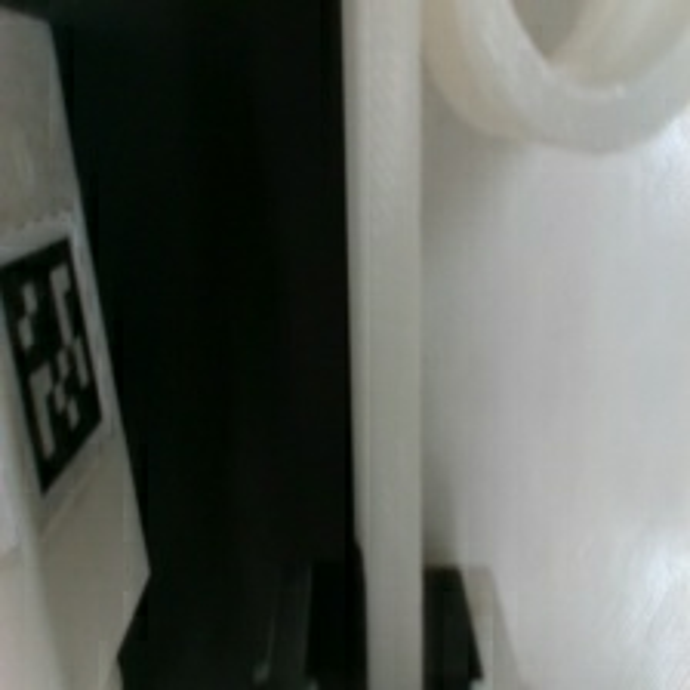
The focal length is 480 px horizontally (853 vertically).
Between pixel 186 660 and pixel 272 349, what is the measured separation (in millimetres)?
45

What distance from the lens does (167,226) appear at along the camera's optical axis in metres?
0.096

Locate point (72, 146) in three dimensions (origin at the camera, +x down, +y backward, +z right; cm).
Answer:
(-2.1, -9.4, -5.3)

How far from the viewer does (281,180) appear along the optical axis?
0.096 meters

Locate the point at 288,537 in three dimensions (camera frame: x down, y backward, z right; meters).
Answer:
(0.024, -0.105, -0.013)

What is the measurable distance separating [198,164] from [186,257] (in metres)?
0.011

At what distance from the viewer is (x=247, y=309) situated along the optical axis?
99 millimetres

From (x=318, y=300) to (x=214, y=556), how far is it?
0.128 feet

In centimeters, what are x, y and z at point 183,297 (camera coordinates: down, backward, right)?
(-0.5, -9.8, -3.4)

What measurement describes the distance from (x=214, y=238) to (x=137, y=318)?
18 mm

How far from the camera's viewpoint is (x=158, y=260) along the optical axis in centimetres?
9.7

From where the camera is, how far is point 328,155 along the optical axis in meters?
0.095

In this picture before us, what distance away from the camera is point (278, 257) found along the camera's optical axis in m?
0.098

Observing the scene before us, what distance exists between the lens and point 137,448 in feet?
0.335

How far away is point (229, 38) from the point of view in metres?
0.092

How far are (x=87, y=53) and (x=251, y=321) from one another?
41 mm

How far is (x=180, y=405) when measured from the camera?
0.332 feet
